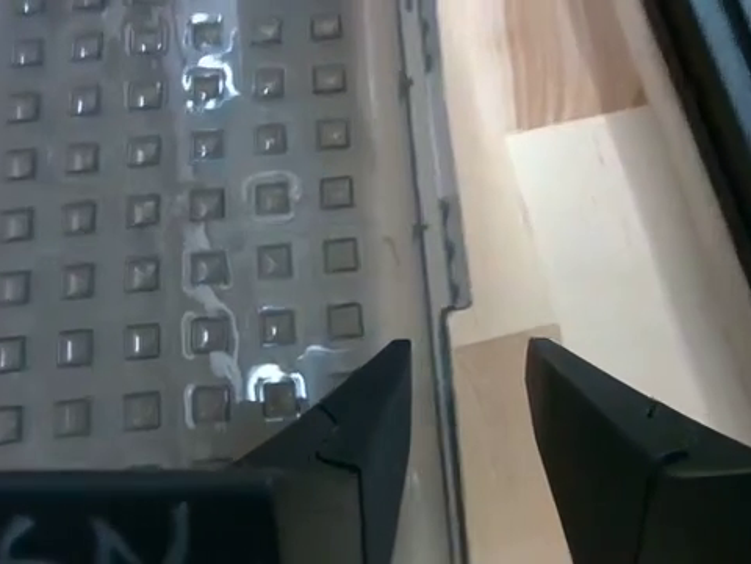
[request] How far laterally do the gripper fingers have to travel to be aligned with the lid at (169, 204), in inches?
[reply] Approximately 3.2 inches to the left.
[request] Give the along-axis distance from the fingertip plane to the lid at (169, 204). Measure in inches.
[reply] The lid at (169, 204): 1.5 inches.
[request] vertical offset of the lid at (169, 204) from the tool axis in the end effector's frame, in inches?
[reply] Move 1.0 inches up.
